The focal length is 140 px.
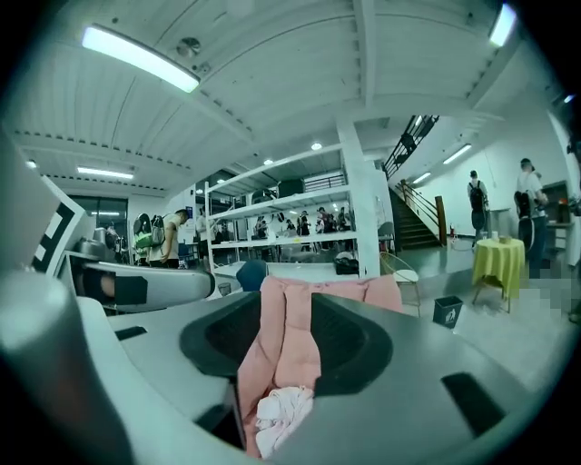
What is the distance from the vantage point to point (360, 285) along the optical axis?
510 millimetres

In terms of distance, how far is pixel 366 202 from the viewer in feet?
4.452

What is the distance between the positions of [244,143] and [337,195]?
192.3 cm

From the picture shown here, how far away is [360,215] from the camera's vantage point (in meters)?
1.368

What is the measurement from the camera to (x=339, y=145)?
1.110 metres

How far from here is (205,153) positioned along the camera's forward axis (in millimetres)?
2236

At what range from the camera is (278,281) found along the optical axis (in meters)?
0.667

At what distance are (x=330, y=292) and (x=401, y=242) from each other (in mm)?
3579

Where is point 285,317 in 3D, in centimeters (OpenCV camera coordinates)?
(-1.7, 41.8, 56.7)

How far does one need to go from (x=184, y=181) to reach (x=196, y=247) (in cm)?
224.9

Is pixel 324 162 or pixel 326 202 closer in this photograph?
pixel 324 162

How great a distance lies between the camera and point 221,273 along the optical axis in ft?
5.411

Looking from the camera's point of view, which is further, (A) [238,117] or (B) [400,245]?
(B) [400,245]

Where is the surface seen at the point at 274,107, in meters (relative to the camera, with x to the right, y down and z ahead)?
(-0.202, -1.661, 1.534)

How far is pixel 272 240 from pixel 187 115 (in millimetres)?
2054

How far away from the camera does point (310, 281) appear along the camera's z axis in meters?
1.172

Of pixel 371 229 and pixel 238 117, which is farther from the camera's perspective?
pixel 238 117

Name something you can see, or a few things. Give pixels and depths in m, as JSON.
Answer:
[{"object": "seat", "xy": [290, 351], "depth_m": 0.464}]
